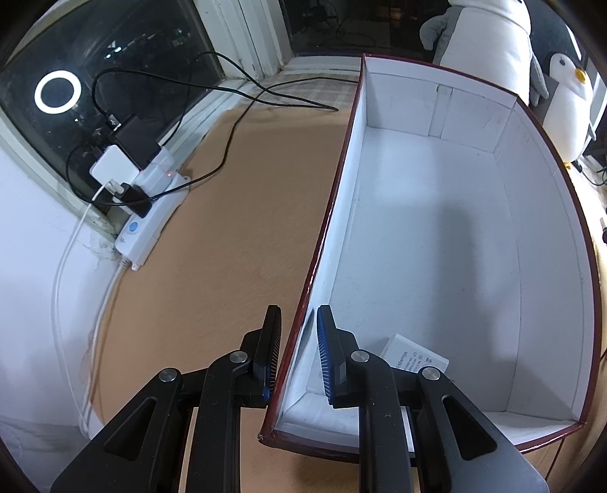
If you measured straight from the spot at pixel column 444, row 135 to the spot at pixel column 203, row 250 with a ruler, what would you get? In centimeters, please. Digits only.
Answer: 31.7
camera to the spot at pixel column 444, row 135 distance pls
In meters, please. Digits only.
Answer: 0.227
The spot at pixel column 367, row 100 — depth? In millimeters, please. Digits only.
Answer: 222
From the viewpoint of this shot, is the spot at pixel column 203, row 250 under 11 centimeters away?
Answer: no
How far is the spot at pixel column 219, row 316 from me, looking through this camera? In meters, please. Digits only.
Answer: 0.193
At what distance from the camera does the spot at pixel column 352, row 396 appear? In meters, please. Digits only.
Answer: 0.064
